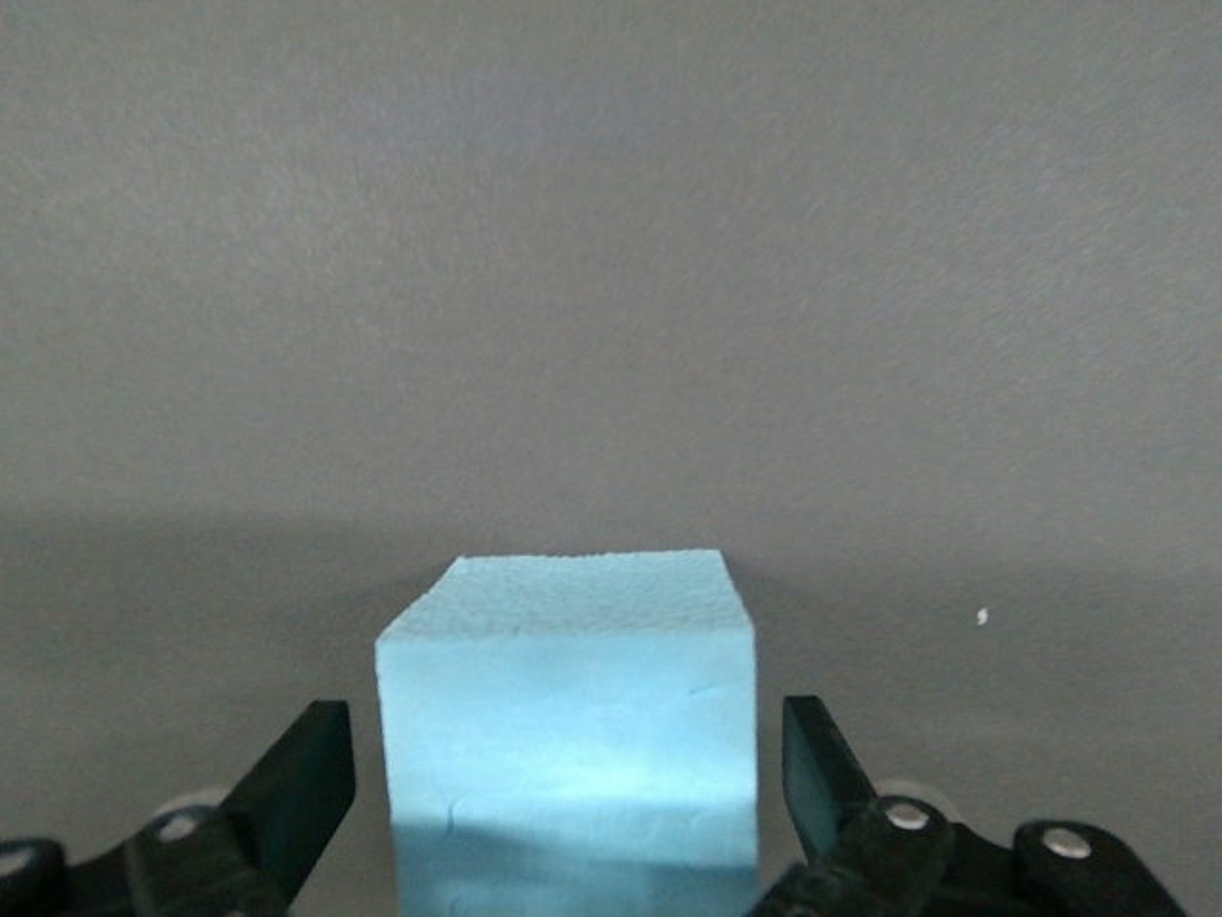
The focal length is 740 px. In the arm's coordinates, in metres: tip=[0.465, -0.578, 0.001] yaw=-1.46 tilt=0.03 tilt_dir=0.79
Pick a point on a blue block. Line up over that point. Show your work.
Blue block: pixel (564, 717)
Where the gripper would land: (570, 746)
Gap right in the image: about 0.003 m
Gap up in the image: about 0.027 m
Image right, in the arm's axes = (cos(yaw), sin(yaw)) = (cos(-1.46), sin(-1.46)) = (0.111, -0.994)
Image up, in the arm's axes = (-sin(yaw), cos(yaw)) = (0.994, 0.111)
Move = gap right * image right + gap up * image up = 0.003 * (0.111, -0.994) + 0.027 * (0.994, 0.111) = (0.027, 0.000) m
New position = tip + move = (0.465, -0.578) + (0.027, 0.000) = (0.492, -0.578) m
Distance to move = sqrt(0.027^2 + 0.000^2) = 0.027 m
Lined up before moving (within 0.02 m)? 0.027 >= 0.02, so no
